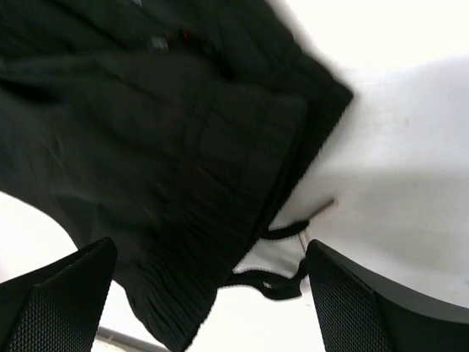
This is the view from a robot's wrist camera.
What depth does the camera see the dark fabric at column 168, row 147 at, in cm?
16.5

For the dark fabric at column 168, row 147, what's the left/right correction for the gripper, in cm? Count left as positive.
2.2

